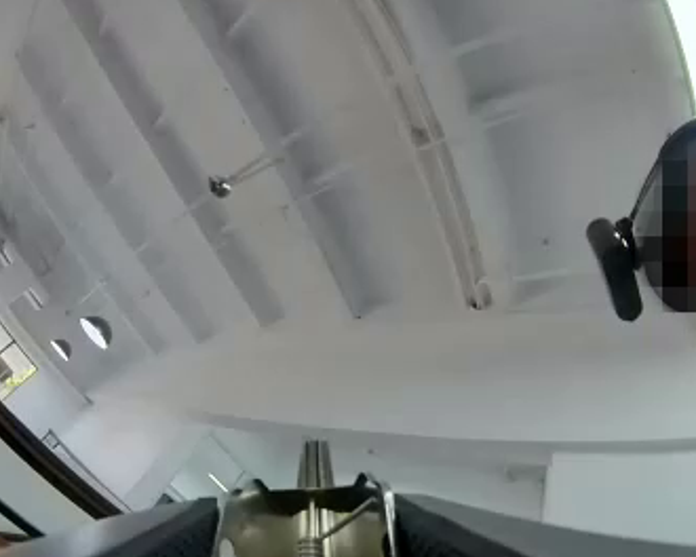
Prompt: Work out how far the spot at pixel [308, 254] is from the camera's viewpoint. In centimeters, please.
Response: 310.9

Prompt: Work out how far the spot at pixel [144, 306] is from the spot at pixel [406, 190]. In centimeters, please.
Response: 476.2

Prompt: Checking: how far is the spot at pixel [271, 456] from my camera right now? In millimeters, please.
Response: 4146

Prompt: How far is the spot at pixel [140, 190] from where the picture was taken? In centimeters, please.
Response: 372.8

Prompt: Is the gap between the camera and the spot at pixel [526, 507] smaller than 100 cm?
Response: no

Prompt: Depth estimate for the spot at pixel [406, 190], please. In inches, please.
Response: 104.1

